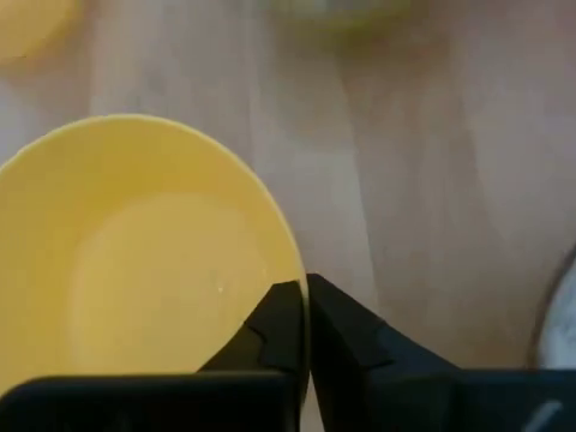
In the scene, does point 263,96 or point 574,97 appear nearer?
point 574,97

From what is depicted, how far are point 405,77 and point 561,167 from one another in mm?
76

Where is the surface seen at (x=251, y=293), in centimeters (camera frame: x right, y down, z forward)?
(-1.2, 2.6, 12.8)

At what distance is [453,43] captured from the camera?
189 mm

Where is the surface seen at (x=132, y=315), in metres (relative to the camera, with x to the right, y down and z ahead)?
(-0.055, 0.035, 0.134)

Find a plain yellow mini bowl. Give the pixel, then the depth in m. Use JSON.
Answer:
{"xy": [114, 264], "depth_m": 0.136}

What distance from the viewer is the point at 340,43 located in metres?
0.20

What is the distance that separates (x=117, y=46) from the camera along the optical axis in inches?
9.60

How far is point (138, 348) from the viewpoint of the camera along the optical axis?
132 millimetres

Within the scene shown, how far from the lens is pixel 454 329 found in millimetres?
154

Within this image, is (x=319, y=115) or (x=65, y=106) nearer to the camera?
(x=319, y=115)

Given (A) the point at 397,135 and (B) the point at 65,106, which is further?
(B) the point at 65,106

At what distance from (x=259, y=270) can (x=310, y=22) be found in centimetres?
15.1

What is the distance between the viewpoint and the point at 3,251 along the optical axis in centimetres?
12.3

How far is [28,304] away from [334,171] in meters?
0.14

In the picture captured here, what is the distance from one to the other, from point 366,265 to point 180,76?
0.15 m

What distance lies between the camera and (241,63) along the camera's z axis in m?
0.22

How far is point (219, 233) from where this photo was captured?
13.1 centimetres
